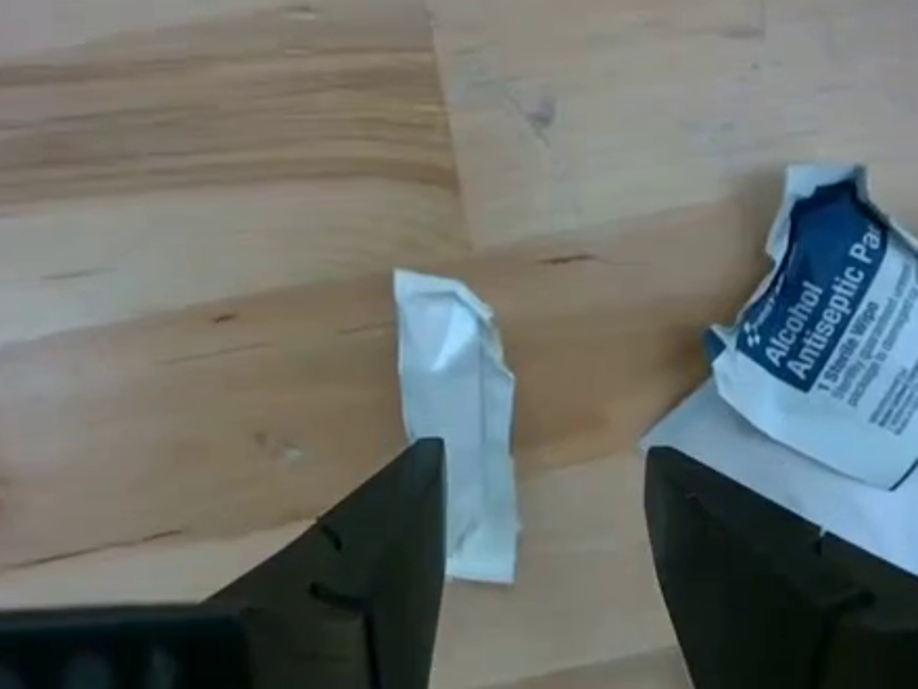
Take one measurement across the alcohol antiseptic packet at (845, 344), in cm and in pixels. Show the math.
Physical size ~ 4.2 cm
Opposite edges: (793, 450), (903, 230)
Size in the image = sqrt((903 - 793)**2 + (450 - 230)**2) = 246 px
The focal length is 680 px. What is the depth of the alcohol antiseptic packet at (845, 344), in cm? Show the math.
Depth = focal length * physical size / size in the image = 680 * 4.2 / 246 = 11.6 cm
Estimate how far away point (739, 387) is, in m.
0.12
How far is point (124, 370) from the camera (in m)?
0.12
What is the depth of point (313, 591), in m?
0.06
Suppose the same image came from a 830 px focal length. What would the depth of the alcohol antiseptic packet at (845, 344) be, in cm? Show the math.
Depth = focal length * physical size / size in the image = 830 * 4.2 / 246 = 14.2 cm
